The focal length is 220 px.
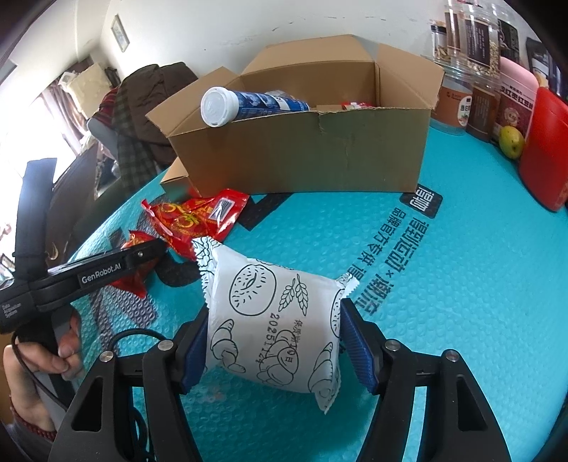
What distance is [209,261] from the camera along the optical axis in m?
0.104

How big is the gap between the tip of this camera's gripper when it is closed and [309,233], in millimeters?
69

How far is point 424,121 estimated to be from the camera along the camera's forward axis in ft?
0.382

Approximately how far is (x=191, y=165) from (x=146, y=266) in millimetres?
107

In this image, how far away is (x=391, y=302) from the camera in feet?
0.424

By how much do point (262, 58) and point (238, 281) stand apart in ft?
1.453

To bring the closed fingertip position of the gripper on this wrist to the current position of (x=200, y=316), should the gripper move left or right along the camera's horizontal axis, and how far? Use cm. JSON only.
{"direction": "left", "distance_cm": 3.8}

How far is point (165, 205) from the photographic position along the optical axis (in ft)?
0.617

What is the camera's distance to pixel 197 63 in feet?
2.398

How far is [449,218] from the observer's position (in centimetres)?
15.2

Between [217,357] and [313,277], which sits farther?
[313,277]

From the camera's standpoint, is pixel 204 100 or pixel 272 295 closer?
pixel 272 295

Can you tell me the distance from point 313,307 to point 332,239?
3.10 inches

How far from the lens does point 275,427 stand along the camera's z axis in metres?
0.098

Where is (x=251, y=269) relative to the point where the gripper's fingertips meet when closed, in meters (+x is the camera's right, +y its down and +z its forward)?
(-0.015, -0.024, -0.027)

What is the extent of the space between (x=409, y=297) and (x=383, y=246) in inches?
1.77

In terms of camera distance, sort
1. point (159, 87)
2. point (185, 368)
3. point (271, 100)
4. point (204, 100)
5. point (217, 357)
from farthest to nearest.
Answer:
point (159, 87)
point (271, 100)
point (204, 100)
point (217, 357)
point (185, 368)

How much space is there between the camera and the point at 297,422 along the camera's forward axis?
0.098 meters

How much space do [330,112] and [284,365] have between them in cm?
15.2

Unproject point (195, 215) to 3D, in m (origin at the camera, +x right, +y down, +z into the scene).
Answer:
(-0.076, -0.024, 0.185)

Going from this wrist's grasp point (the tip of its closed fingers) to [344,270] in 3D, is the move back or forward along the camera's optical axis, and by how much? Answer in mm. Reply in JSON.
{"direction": "forward", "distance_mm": 22}

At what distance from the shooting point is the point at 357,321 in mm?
91

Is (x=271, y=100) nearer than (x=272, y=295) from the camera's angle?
No

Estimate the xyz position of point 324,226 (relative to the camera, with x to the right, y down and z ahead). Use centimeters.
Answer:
(3.6, -1.4, 17.7)

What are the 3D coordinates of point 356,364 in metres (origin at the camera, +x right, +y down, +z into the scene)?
(0.033, 0.052, 0.079)

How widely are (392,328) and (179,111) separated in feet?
0.906

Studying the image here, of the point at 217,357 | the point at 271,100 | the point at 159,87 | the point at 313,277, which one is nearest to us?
the point at 217,357
